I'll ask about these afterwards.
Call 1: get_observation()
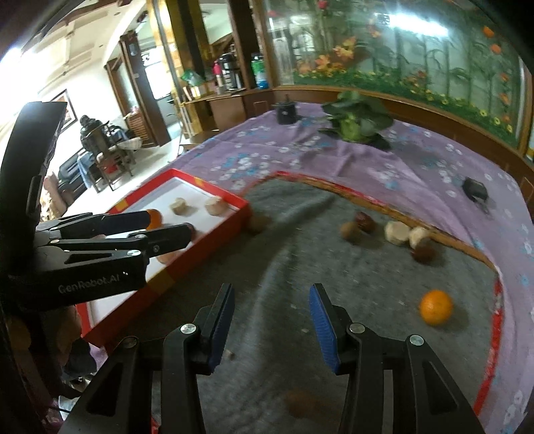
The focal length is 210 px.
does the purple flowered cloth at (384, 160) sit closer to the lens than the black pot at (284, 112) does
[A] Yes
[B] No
[A] Yes
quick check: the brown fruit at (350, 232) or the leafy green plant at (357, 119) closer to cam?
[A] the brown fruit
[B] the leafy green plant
[A] the brown fruit
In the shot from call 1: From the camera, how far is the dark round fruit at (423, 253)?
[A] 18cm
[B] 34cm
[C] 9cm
[A] 18cm
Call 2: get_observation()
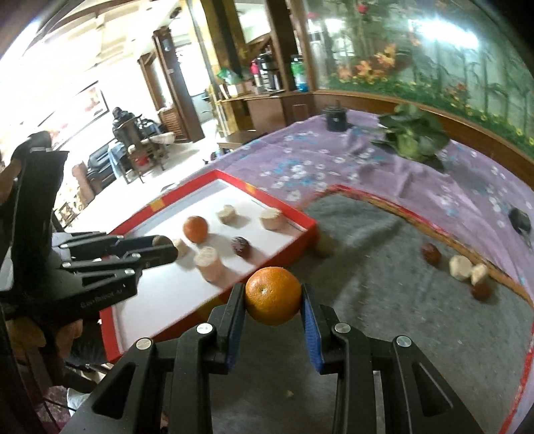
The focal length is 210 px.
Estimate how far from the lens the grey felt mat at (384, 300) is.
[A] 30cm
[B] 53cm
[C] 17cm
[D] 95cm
[C] 17cm
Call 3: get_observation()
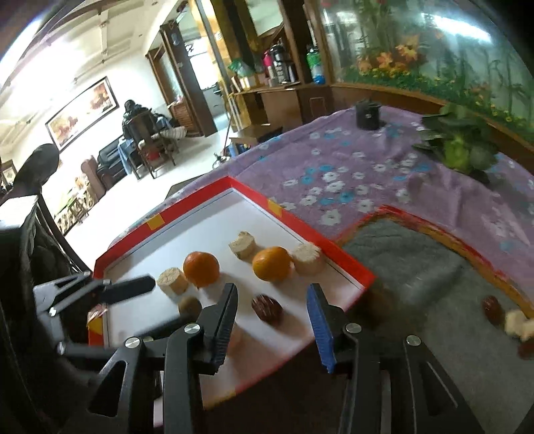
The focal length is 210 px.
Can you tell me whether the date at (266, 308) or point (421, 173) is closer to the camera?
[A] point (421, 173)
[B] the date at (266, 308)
[B] the date at (266, 308)
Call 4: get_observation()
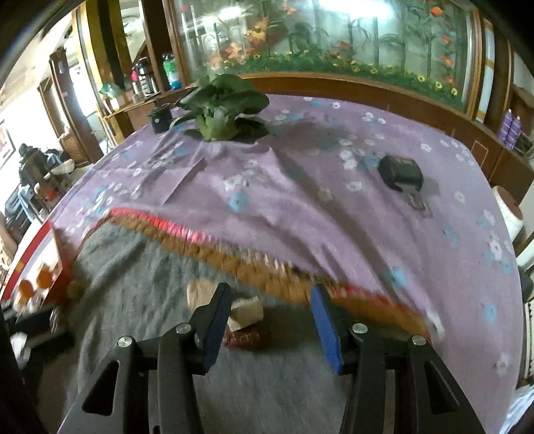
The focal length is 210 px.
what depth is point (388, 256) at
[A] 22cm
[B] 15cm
[B] 15cm
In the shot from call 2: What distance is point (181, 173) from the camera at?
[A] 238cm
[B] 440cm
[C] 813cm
[A] 238cm
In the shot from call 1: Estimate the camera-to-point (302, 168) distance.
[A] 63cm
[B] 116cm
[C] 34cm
[C] 34cm
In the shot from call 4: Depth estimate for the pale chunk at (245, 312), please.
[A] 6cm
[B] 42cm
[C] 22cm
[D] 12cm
[D] 12cm
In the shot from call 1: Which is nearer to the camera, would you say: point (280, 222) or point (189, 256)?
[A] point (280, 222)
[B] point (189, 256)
[B] point (189, 256)
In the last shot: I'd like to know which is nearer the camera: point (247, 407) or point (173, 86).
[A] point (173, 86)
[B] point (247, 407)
[B] point (247, 407)
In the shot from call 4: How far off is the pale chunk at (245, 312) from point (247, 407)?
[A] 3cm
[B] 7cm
[B] 7cm
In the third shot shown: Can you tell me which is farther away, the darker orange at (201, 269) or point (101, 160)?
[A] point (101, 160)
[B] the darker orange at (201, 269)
[A] point (101, 160)
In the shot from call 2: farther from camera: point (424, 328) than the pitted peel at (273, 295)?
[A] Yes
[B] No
[A] Yes
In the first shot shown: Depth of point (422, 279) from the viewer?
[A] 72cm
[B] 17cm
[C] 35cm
[B] 17cm
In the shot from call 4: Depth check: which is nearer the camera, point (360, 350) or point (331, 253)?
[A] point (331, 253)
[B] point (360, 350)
[B] point (360, 350)
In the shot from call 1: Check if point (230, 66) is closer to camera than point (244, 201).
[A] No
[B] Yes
[A] No
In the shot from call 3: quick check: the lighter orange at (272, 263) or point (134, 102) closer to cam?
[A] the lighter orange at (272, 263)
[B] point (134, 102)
[A] the lighter orange at (272, 263)
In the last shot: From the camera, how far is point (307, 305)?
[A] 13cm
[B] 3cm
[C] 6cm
[A] 13cm
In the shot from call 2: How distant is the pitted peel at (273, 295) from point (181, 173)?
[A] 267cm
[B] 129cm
[A] 267cm
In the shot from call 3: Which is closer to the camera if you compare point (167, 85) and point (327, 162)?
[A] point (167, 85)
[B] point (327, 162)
[B] point (327, 162)
